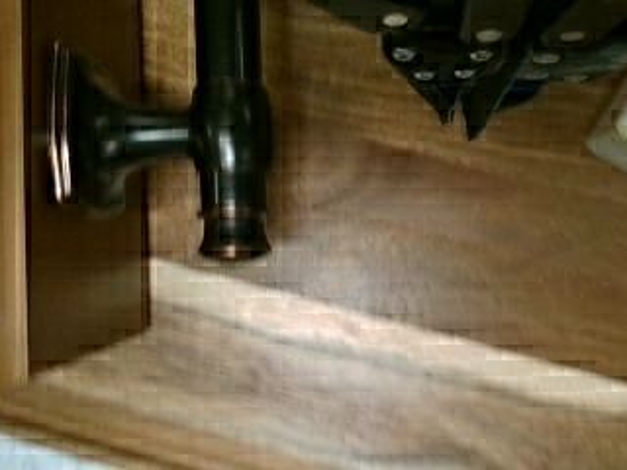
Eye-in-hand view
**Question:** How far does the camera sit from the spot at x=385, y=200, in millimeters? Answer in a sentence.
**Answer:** In camera coordinates, the spot at x=385, y=200 has a depth of 263 mm.

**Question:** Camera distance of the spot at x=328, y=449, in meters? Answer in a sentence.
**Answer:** Measured from the camera, the spot at x=328, y=449 is 0.264 m away.

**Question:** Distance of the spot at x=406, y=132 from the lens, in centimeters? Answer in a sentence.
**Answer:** The distance from the camera to the spot at x=406, y=132 is 26.3 cm.

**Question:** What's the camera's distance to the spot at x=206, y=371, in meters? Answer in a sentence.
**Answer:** The camera sees the spot at x=206, y=371 at a depth of 0.268 m.

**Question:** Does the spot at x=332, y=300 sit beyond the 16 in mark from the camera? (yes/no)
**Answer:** No.

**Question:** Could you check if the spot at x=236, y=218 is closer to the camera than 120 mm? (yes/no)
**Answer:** No.

